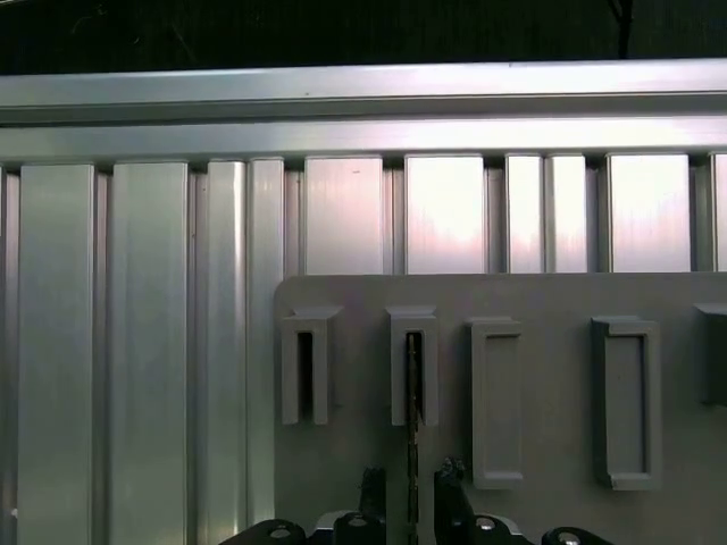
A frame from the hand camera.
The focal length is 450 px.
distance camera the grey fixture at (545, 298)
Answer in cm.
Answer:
16.8 cm.
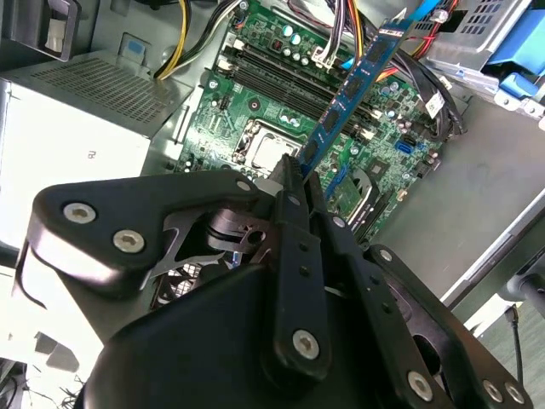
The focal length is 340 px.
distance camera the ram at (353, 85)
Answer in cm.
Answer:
16.0 cm.
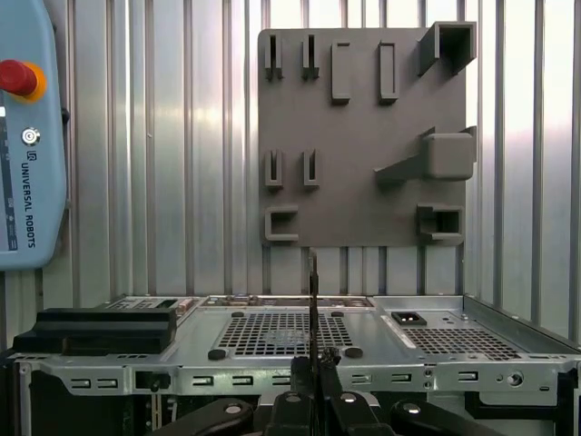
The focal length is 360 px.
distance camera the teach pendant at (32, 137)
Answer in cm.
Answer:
32.7 cm.
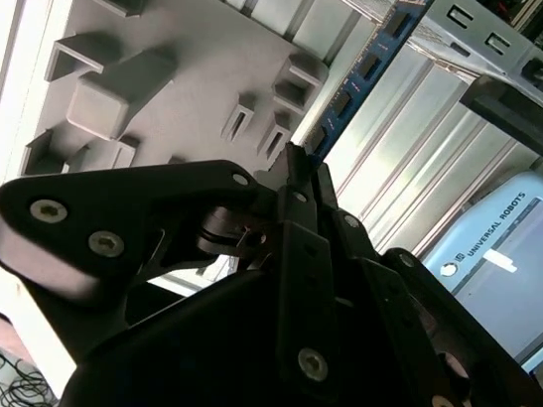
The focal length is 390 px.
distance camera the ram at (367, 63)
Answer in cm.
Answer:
14.8 cm.
